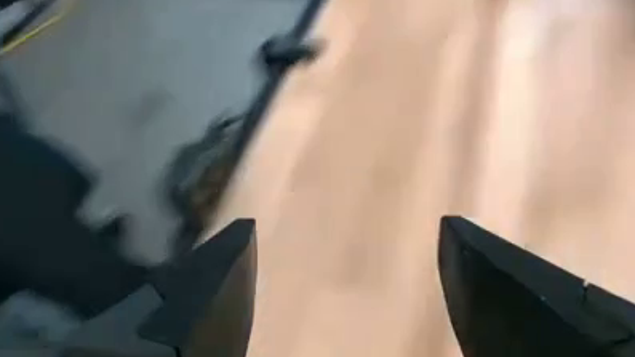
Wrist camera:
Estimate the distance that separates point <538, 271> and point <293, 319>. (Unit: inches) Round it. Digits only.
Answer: 11
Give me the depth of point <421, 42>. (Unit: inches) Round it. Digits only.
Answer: 20
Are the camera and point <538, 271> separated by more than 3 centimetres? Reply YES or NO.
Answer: YES
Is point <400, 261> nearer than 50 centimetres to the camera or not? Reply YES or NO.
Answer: YES
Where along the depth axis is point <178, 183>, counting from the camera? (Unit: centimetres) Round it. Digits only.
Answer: 35
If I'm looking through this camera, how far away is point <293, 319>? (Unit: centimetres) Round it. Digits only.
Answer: 34
